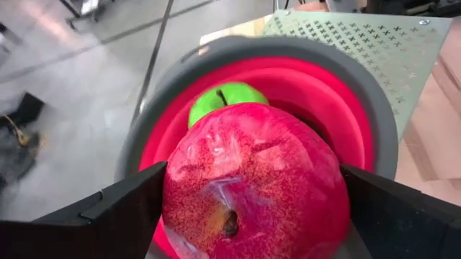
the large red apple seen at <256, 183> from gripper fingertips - 3.7 centimeters
